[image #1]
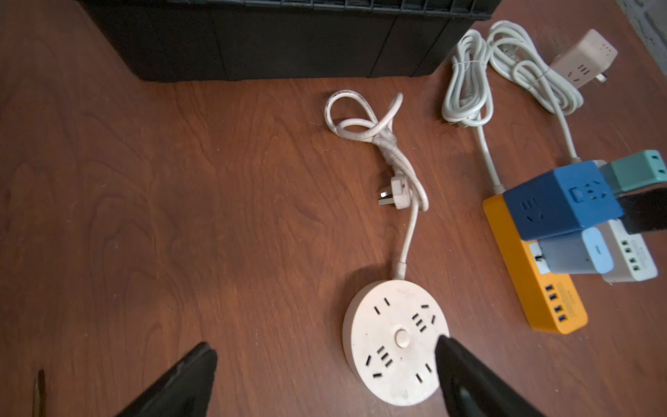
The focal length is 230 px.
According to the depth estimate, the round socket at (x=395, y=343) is 8.5 inches from the camera.
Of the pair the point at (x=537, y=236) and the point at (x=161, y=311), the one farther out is the point at (x=537, y=236).
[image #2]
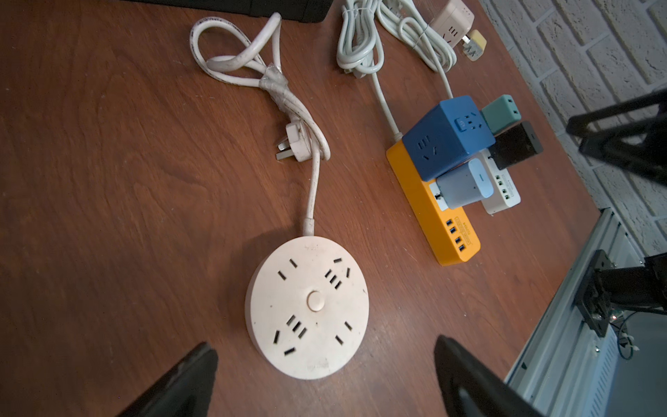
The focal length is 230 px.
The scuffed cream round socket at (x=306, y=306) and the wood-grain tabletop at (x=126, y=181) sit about 6.4 inches from each other.
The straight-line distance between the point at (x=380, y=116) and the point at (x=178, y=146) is 9.5 inches.
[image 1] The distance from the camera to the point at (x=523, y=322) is 11.0 inches.
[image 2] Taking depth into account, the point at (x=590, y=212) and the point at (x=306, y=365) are 28.4 inches apart.
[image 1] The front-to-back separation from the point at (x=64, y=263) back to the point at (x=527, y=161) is 5.4 inches.
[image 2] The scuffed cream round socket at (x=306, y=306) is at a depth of 7.0 inches.
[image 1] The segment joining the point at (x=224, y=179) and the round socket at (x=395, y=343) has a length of 9.1 inches.
